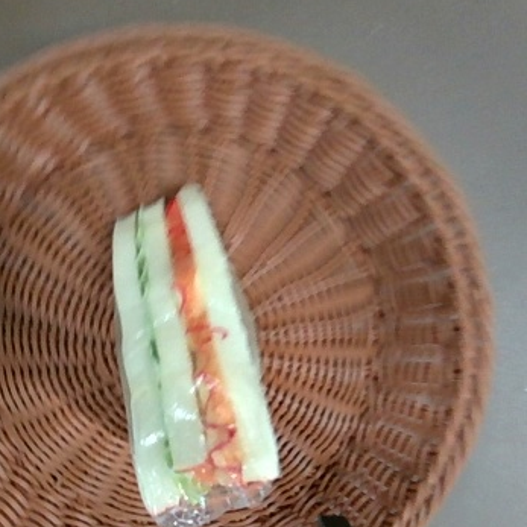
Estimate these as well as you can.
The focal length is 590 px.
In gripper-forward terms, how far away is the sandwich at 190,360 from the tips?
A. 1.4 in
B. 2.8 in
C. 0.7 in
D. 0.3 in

B

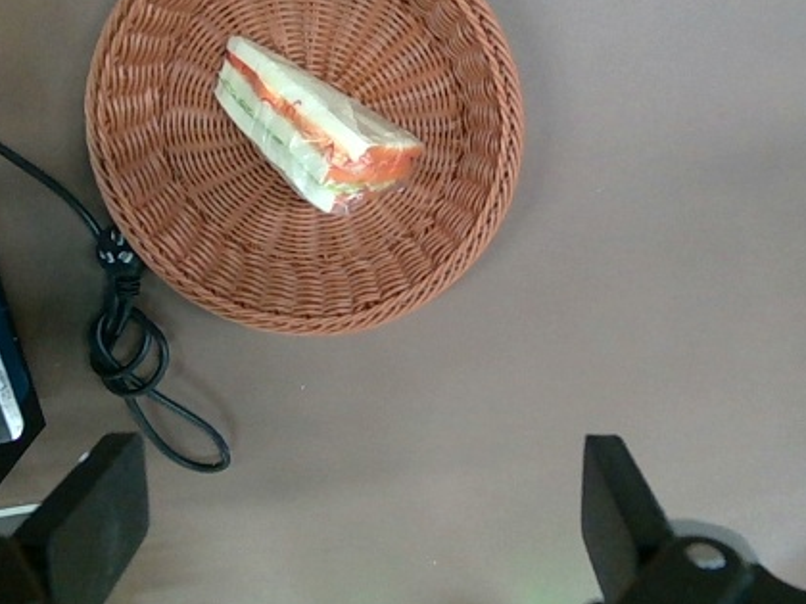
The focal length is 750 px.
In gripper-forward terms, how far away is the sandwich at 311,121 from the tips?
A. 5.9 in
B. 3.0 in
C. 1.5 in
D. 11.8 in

D

